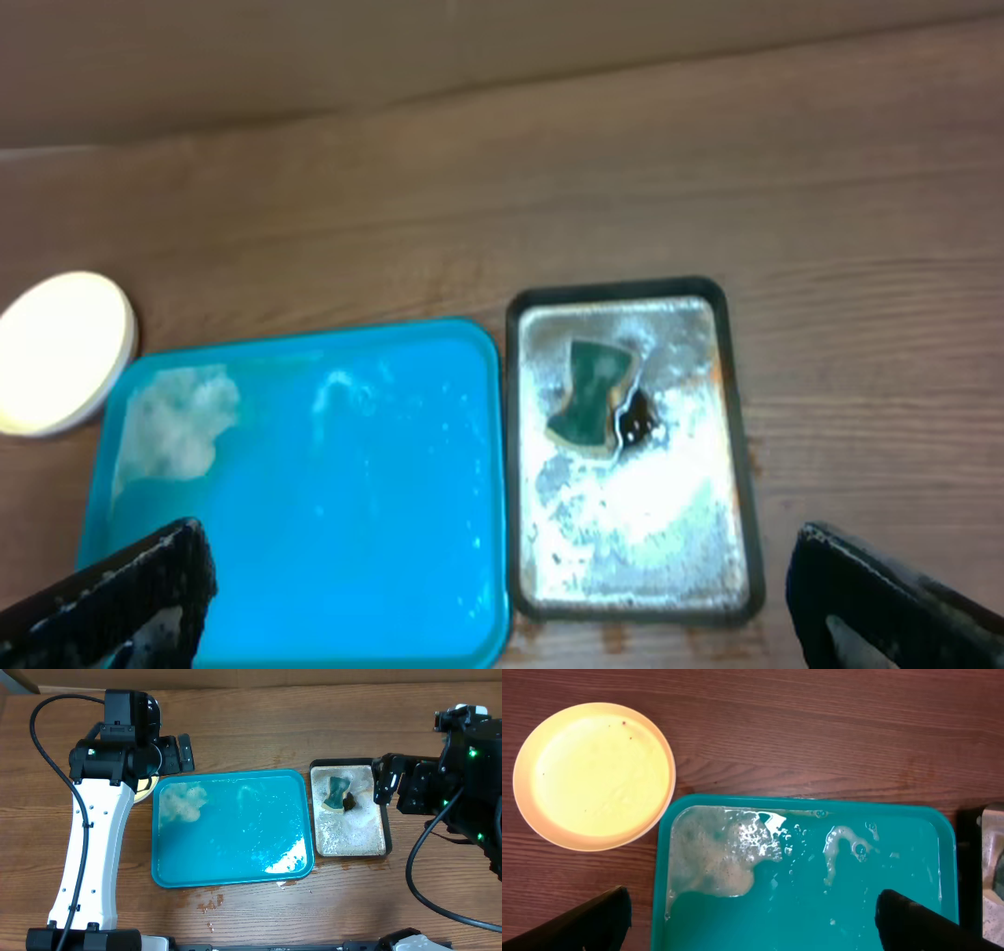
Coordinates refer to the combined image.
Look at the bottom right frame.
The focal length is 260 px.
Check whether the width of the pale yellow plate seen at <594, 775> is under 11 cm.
Nope

